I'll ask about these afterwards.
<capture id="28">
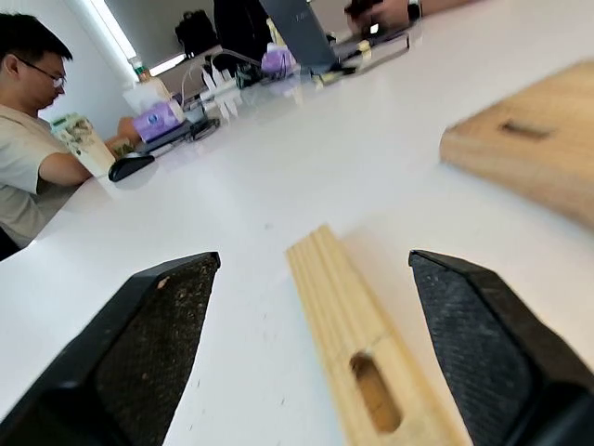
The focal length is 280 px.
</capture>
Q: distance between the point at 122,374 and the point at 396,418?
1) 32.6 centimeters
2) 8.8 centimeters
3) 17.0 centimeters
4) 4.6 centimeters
2
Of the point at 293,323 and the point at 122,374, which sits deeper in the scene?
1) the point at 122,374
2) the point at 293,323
2
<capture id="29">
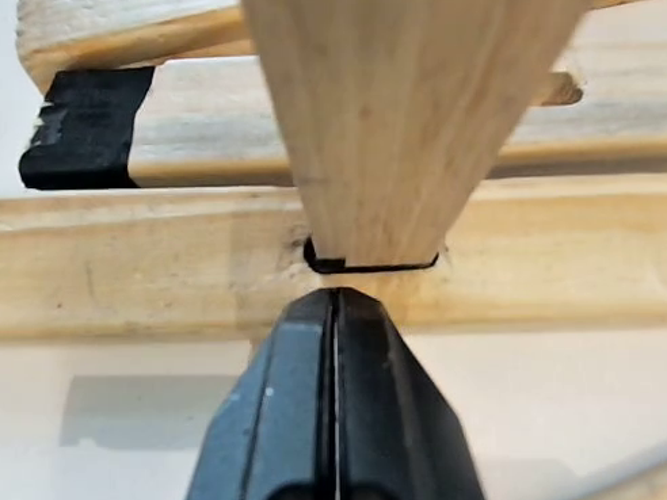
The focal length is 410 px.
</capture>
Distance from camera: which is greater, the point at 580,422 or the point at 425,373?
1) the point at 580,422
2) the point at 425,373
1
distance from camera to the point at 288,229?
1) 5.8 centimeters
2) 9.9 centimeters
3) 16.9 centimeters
2
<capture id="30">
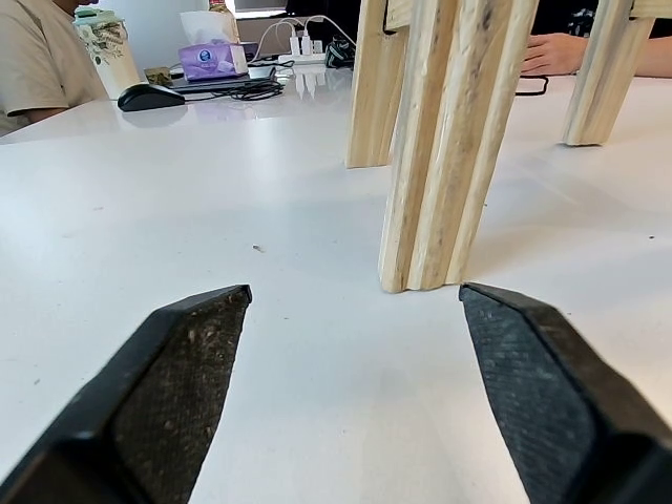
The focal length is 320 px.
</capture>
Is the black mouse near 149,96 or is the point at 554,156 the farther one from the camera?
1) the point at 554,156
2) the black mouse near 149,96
2
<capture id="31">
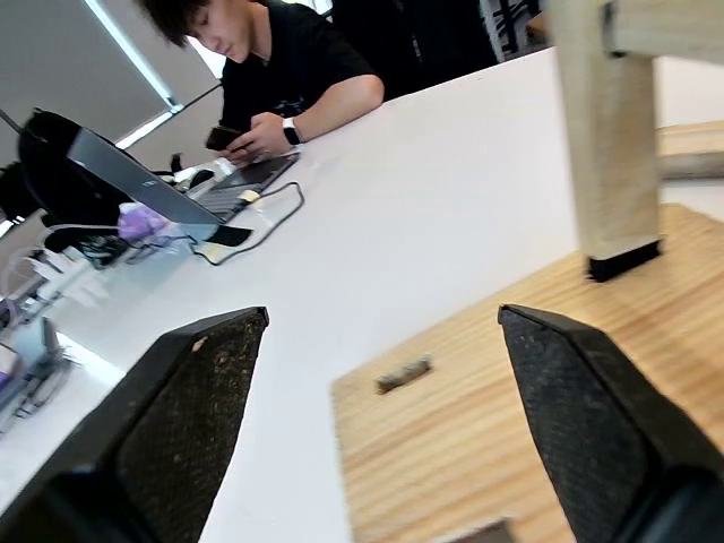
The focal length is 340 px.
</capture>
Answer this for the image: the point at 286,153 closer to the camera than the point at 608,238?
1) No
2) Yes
1
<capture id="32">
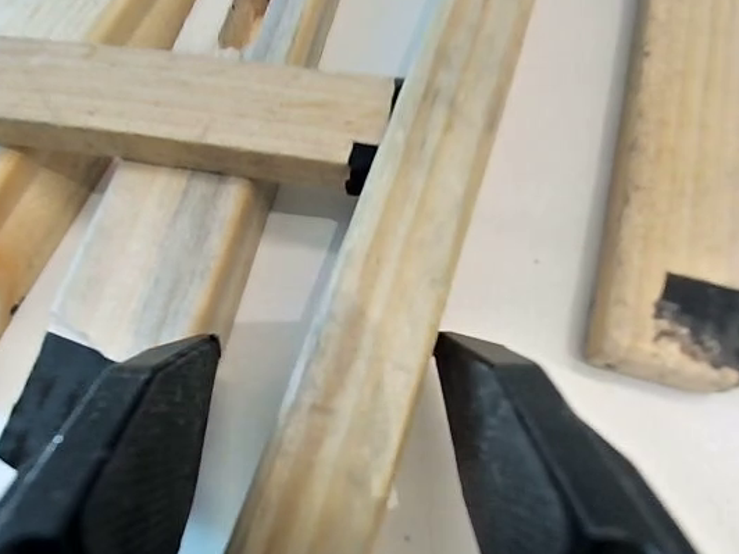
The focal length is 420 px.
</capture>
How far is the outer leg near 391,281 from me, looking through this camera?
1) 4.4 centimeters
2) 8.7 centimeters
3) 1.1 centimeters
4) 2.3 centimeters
2
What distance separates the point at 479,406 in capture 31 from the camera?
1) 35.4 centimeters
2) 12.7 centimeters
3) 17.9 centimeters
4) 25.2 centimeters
3
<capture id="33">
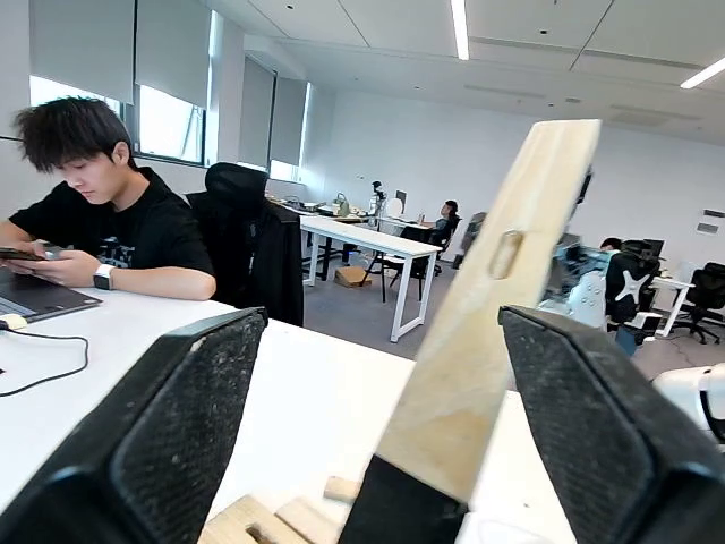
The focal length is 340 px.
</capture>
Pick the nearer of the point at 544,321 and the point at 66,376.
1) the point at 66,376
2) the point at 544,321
2
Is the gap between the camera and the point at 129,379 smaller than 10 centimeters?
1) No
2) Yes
2
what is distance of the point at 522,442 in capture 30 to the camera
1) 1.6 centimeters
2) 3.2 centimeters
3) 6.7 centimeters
3
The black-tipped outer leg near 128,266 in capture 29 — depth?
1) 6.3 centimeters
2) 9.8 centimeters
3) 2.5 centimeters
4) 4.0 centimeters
2
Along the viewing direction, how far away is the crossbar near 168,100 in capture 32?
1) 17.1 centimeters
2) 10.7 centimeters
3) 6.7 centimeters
2
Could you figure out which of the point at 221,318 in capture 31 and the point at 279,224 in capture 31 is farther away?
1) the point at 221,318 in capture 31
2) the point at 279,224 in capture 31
2
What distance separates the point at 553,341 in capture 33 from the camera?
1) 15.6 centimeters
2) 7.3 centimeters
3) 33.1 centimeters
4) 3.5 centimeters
2
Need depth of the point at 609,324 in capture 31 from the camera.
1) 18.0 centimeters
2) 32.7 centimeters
1
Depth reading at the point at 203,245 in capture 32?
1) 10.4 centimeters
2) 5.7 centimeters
1
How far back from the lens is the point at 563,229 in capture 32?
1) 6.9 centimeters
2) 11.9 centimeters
2
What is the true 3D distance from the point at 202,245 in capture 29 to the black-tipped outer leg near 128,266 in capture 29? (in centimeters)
1.8 centimeters
